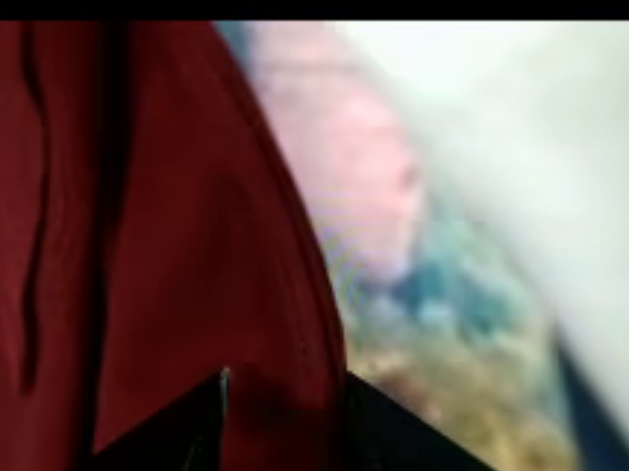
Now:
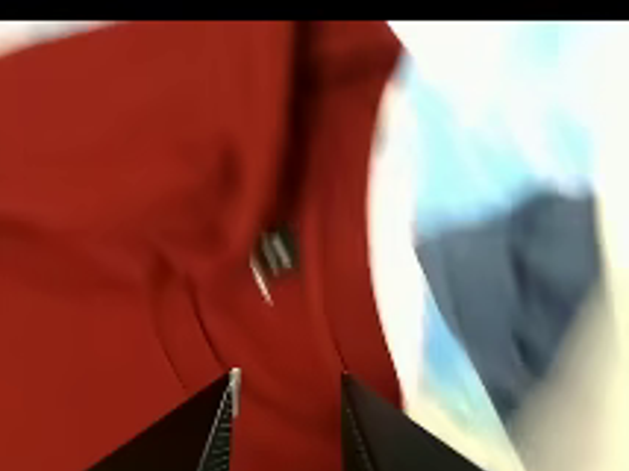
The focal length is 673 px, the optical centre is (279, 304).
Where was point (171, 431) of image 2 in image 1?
on the gripper
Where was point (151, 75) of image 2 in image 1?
out of view
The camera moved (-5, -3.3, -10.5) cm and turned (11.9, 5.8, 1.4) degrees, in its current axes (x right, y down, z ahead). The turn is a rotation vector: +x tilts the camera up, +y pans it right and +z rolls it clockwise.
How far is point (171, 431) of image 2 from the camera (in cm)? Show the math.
Match in image 1: it moves with the camera, so can't triangulate
Estimated depth ≈ 15.4 cm
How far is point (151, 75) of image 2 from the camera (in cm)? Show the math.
Match in image 1: out of view, so can't triangulate
Estimated depth ≈ 29.3 cm
